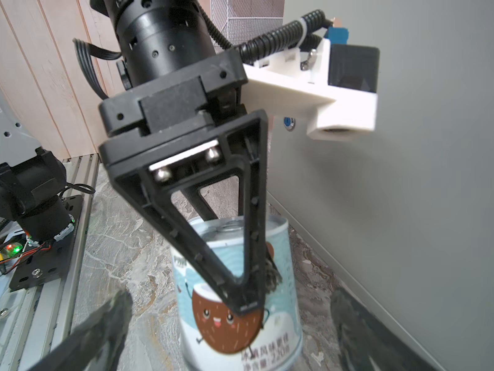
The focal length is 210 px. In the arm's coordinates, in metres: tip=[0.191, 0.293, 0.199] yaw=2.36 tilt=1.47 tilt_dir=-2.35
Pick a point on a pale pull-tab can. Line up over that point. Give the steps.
Pale pull-tab can: at (228, 334)
Going straight down, the gripper lands at: (226, 300)
Error right in the picture ≈ 0.001 m
Error up in the picture ≈ -0.006 m
Picture right, in the arm's axes = (cos(yaw), sin(yaw)) = (cos(2.36), sin(2.36)) = (-0.710, 0.704)
Picture up, in the arm's axes = (-sin(yaw), cos(yaw)) = (-0.704, -0.710)
Move = error right * picture right + error up * picture up = 0.001 * (-0.710, 0.704) + (-0.006) * (-0.704, -0.710) = (0.004, 0.005) m
Target = tip + move = (0.191, 0.293) + (0.004, 0.005) = (0.195, 0.298) m
Distance to move = sqrt(0.004^2 + 0.005^2) = 0.006 m
Lined up before moving (within 0.02 m)? 0.006 < 0.02, so yes
